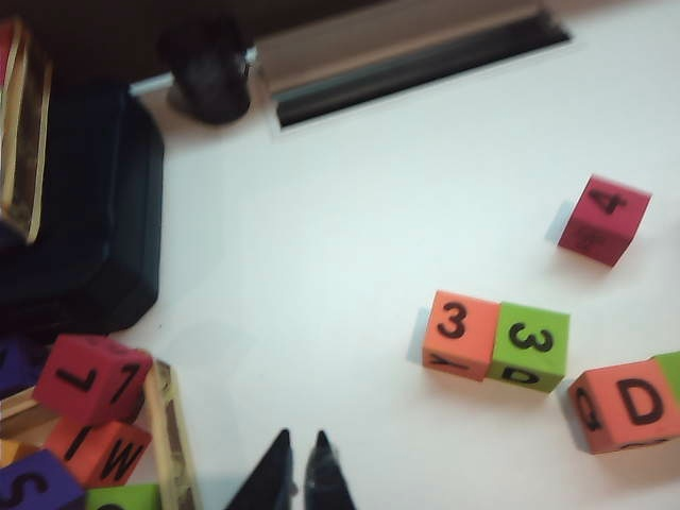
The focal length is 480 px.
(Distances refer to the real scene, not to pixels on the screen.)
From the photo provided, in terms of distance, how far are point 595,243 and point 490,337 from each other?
0.455ft

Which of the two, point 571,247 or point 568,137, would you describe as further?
point 568,137

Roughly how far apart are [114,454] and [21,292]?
0.153 meters

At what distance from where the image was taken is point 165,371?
42.4 cm

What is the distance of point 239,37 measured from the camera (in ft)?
1.948

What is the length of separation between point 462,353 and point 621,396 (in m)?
0.107

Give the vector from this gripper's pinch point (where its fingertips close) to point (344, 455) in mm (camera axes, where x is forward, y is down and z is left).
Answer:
(288, 119, -6)

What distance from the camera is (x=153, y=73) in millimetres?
605

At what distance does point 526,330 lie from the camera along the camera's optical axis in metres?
0.362

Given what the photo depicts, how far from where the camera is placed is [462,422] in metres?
0.383

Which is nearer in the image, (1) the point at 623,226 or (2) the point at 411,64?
(1) the point at 623,226

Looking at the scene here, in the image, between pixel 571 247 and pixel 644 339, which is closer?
pixel 644 339

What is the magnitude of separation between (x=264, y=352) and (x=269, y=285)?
6.8cm

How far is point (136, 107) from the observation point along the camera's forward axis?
1.736ft

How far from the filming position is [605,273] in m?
0.430

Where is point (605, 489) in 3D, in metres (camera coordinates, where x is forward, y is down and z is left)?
(0.346, 0.167, -0.183)

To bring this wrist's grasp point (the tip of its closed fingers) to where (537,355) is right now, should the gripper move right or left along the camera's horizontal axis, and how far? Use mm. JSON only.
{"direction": "right", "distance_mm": 146}

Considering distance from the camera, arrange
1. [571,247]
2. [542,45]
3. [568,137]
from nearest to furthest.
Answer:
[571,247] < [568,137] < [542,45]

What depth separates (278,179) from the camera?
0.539m

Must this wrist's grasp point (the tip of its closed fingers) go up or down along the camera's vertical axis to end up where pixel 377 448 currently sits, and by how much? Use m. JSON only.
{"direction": "down", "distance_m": 0.114}

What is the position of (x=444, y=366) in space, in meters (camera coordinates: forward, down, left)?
(0.391, 0.089, -0.077)

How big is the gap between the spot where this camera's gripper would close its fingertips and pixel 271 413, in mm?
331

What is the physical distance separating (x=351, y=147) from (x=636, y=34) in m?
0.370

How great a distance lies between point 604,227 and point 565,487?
0.203m

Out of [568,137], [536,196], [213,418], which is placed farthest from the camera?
[568,137]

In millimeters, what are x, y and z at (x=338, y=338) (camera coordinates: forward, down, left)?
(433, 74, 10)

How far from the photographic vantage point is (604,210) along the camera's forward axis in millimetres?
405
